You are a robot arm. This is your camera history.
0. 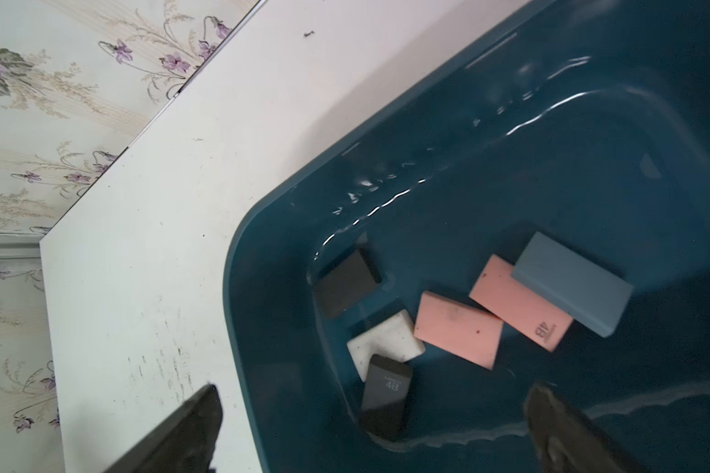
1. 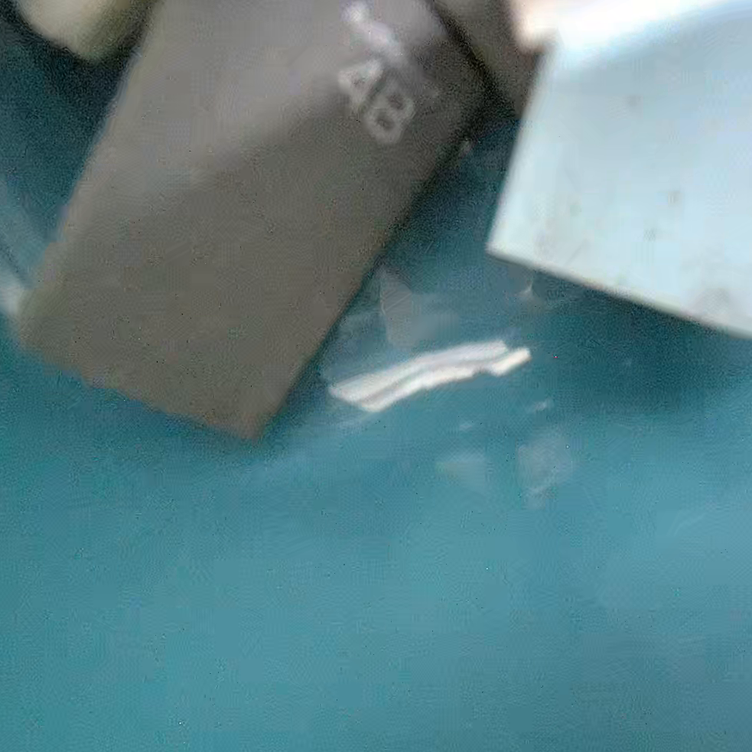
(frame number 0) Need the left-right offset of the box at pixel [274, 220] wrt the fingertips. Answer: Close to 0.057 m to the left.
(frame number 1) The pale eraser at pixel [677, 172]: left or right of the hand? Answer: Right, as far as I can tell.
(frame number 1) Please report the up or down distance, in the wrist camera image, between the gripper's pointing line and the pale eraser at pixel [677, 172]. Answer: Roughly 0.088 m up.
